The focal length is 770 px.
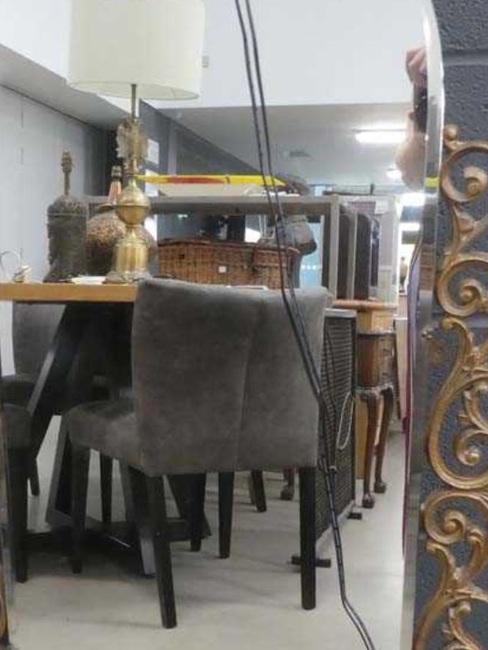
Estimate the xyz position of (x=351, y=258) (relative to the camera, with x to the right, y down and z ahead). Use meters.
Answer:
(0.12, -0.07, 0.87)

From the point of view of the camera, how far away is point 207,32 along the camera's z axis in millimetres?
857

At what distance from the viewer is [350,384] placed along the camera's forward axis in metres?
0.87

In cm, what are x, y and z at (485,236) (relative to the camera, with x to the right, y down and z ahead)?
(27, -10, 93)

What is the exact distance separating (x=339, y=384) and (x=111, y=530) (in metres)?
0.32

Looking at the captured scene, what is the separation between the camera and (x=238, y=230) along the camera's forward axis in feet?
2.84

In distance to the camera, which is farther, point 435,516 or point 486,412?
point 486,412

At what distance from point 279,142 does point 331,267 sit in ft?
0.47

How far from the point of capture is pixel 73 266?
871 millimetres

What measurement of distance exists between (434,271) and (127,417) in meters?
0.37

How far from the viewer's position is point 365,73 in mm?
827

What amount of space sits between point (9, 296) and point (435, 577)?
62 cm

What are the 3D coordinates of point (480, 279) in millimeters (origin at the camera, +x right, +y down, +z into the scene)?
(270, -47, 919)

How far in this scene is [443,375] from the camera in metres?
0.94

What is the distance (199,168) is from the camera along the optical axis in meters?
0.87

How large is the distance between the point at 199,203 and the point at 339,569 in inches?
17.2

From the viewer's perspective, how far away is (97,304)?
0.86 metres

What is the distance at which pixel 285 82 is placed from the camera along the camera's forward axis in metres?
0.85

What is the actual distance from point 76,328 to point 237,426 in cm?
22
